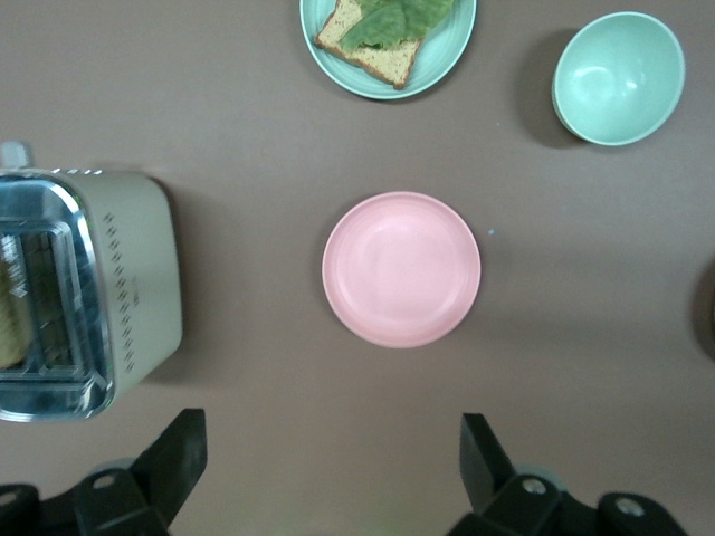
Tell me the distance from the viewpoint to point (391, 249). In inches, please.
22.1 inches
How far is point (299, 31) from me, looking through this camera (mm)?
515 millimeters
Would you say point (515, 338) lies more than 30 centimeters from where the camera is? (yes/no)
yes
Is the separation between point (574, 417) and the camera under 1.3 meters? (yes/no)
yes
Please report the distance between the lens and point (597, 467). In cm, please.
61.0 centimeters
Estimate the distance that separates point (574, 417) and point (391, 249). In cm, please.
34.7 centimeters
